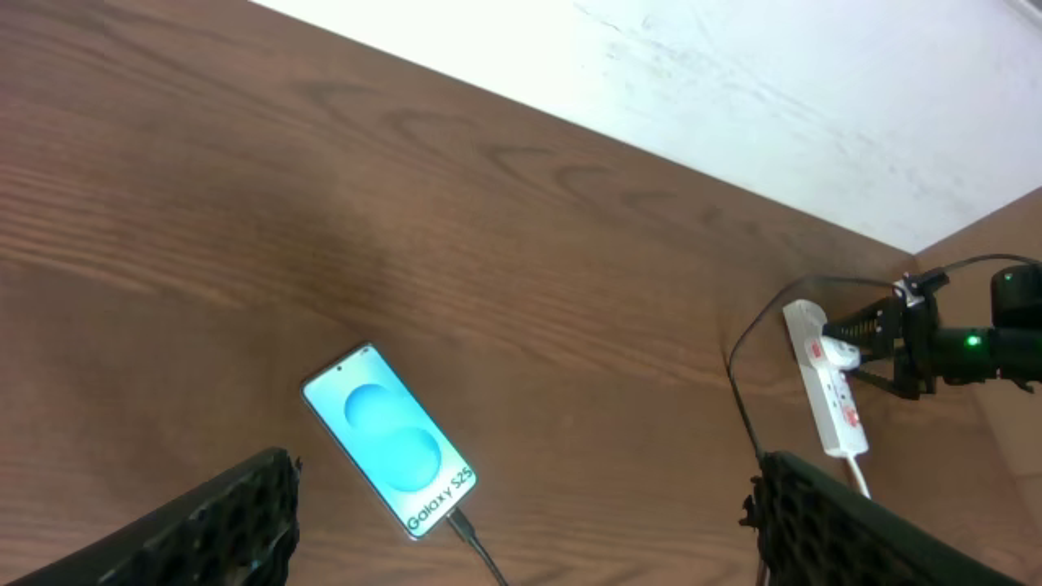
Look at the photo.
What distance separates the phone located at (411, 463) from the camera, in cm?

40.7 centimetres.

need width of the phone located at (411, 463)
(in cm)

6.4 centimetres.

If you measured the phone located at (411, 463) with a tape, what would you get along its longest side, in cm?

14.3 centimetres.

